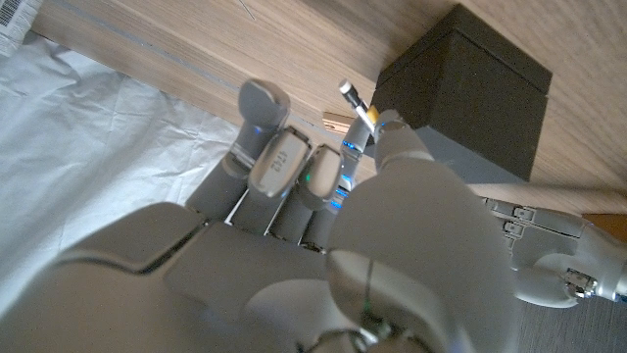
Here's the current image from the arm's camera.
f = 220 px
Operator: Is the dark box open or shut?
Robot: Shut
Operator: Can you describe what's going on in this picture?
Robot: A grey robotic hand reaches over a wooden surface, with a slim white and black item by its fingertips. A dark box sits close by, and a crumpled white sheet covers the left side. Part of another robotic hand shows at the right edge.
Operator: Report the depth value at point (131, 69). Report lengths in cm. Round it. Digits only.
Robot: 49
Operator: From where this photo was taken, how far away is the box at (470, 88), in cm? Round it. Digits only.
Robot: 13
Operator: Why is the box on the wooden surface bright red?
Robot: It isn't red; it's dark grey or black.
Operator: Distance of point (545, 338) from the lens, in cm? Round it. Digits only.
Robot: 129
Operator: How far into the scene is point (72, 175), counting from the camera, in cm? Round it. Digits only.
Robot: 53
